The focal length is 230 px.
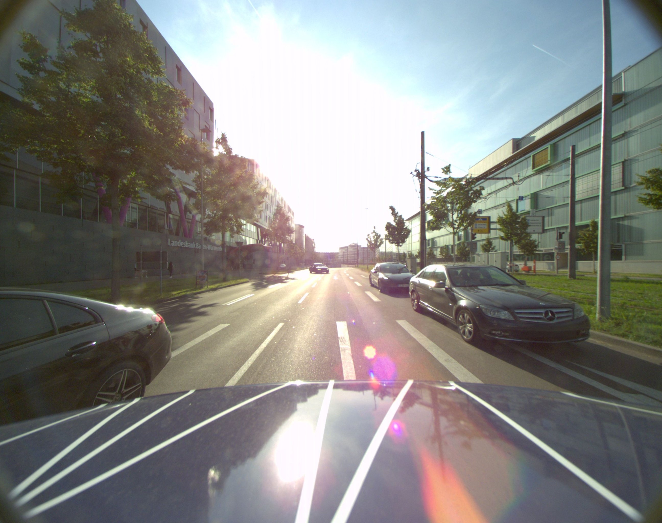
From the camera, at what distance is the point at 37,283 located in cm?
1555

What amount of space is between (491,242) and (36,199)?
207 ft

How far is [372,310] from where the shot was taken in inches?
308

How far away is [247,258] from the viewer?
5641cm

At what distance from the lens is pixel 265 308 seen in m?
8.53

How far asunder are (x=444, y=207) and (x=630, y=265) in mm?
37121

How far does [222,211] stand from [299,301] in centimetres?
1178

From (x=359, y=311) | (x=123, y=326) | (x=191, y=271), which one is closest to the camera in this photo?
(x=123, y=326)

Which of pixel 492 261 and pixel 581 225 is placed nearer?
pixel 492 261

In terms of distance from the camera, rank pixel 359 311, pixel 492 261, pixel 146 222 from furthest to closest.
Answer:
pixel 146 222 → pixel 492 261 → pixel 359 311

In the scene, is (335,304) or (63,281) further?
(63,281)

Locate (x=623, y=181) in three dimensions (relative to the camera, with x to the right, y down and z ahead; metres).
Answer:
(37.89, -10.77, 30.31)

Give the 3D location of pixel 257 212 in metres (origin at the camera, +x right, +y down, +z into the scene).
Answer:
(-6.82, -4.68, 21.06)

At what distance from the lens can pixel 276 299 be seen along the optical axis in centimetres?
1096

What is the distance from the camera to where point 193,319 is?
7.32 meters

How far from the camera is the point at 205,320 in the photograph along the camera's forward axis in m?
7.13

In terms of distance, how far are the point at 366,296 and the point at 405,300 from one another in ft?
6.33

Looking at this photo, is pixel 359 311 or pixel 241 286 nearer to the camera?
pixel 359 311

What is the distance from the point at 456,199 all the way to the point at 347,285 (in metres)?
8.26

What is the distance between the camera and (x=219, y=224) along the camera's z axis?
71.5ft

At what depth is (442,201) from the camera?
11.7 m

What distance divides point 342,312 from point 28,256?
70.7ft

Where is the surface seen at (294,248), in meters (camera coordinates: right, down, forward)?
(-8.07, -3.42, 49.74)
